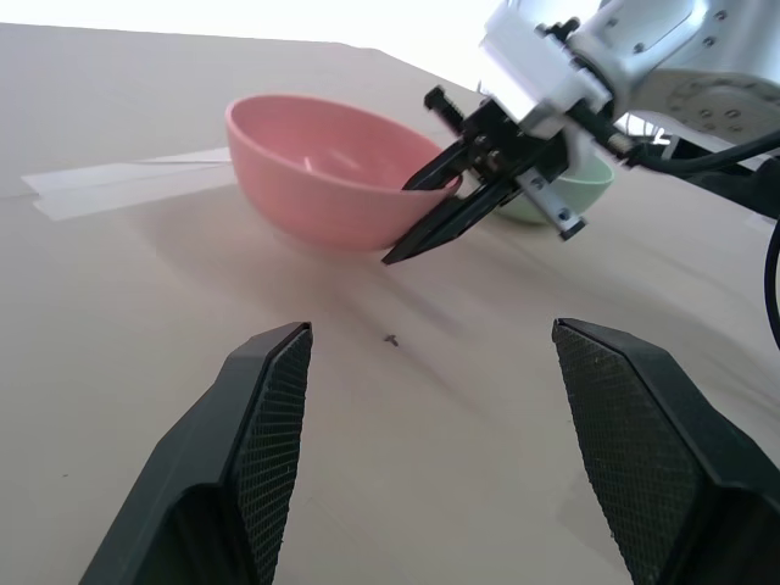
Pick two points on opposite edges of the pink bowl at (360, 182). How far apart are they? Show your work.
Physical size ≈ 11.5 cm
Edges: (230, 149), (439, 202)
Size in the image = √((439 - 230)² + (202 - 149)²) = 216 px
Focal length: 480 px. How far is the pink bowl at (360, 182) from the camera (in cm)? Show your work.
Depth = focal length · physical size / size in the image = 480 · 11.5 / 216 = 25.6 cm
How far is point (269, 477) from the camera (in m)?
0.071
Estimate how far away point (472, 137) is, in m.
0.262
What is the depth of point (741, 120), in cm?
26.1
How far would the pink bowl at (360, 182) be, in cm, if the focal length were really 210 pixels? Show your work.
Depth = focal length · physical size / size in the image = 210 · 11.5 / 216 = 11.2 cm
